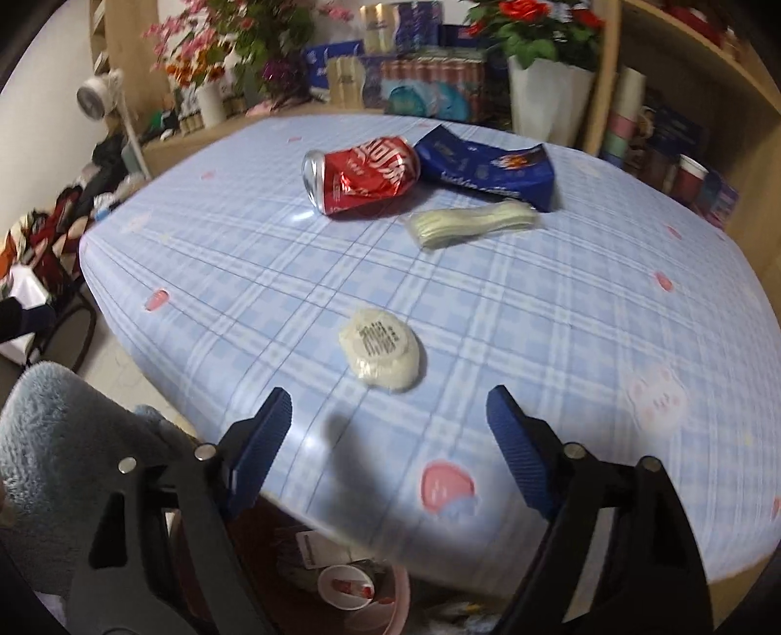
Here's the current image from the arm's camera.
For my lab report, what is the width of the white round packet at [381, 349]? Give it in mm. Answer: roughly 51 mm
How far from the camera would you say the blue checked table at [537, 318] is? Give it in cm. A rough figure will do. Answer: roughly 18 cm
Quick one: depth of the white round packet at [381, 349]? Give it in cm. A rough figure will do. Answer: roughly 15 cm
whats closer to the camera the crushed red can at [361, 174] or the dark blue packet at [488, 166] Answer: the crushed red can
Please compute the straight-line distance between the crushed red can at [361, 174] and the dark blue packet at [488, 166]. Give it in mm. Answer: roughly 155 mm
